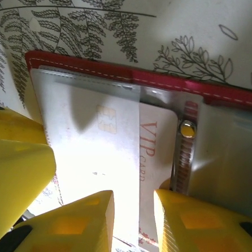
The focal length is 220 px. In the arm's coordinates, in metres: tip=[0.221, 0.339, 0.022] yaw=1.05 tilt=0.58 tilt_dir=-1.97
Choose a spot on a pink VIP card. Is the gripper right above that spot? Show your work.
Pink VIP card: pixel (149, 150)
Going straight down, the gripper lands at: (144, 189)
Error right in the picture ~ 0.002 m
Error up in the picture ~ 0.023 m
Picture right, in the arm's axes = (cos(yaw), sin(yaw)) = (cos(1.05), sin(1.05)) = (0.498, 0.867)
Picture up, in the arm's axes = (-sin(yaw), cos(yaw)) = (-0.867, 0.498)
Move = error right * picture right + error up * picture up = 0.002 * (0.498, 0.867) + 0.023 * (-0.867, 0.498) = (-0.019, 0.013) m
Goal = tip + move = (0.221, 0.339) + (-0.019, 0.013) = (0.202, 0.352) m
Length of the move = sqrt((-0.019)**2 + 0.013**2) = 0.023 m
Lined up (within 0.02 m)? 0.023 >= 0.02, so no
